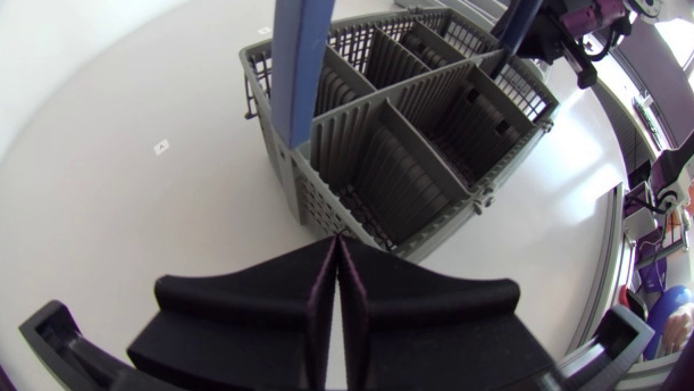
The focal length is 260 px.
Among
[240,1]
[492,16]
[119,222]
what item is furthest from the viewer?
[492,16]

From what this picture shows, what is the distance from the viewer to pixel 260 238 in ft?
0.675

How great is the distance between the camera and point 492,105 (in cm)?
19.5

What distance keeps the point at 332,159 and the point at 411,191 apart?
5.8 centimetres

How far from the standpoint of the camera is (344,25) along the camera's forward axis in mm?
188

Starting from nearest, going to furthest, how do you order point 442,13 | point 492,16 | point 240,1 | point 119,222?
point 119,222, point 442,13, point 240,1, point 492,16

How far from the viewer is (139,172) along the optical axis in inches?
8.21

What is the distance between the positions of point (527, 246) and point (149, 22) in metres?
0.747

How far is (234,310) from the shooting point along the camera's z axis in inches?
1.58

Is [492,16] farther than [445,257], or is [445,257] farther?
[492,16]

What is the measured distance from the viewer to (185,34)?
30.6cm

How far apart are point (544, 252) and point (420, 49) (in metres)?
0.269

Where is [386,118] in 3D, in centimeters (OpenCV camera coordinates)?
(2.7, -5.2, 16.7)

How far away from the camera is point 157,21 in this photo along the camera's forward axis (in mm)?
324

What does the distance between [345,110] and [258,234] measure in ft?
0.413

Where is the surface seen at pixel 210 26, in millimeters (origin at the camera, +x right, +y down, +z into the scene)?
(-228, -278, 318)

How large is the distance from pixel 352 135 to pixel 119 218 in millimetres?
245

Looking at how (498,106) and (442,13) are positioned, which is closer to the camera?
(498,106)

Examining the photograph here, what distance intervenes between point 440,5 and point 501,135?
0.311 metres

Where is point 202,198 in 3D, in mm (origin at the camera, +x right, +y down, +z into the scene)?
(-132, 5, 211)

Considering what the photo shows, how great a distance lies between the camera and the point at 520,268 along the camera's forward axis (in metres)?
0.223

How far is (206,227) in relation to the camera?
0.201 metres

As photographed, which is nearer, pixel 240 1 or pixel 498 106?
pixel 498 106
